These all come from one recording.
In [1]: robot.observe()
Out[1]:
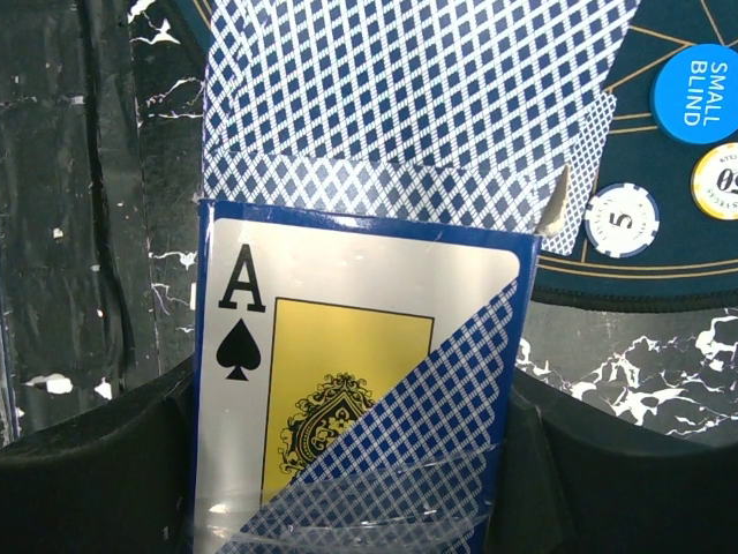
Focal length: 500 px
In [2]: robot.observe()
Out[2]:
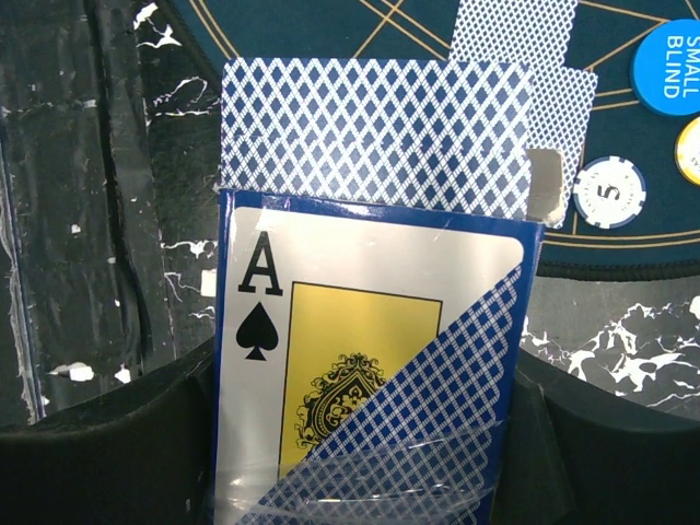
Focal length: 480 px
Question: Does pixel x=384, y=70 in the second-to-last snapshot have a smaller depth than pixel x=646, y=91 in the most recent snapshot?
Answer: Yes

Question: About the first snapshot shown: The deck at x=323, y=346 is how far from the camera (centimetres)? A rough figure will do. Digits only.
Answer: 10

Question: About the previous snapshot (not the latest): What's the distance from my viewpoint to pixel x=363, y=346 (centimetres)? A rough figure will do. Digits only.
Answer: 10

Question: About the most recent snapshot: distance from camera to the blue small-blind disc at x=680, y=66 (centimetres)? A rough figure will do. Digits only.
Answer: 25

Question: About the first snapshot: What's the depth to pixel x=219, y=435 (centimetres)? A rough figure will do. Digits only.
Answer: 10

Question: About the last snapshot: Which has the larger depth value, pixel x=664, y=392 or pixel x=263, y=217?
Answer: pixel x=664, y=392

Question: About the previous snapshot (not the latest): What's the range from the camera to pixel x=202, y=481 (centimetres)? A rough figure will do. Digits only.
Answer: 10

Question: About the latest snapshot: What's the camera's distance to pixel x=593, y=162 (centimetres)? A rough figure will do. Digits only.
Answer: 26

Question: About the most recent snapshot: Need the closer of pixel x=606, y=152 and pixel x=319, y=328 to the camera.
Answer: pixel x=319, y=328

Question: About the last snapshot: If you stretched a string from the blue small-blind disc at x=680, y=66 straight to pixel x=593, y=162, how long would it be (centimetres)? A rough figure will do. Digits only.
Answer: 7

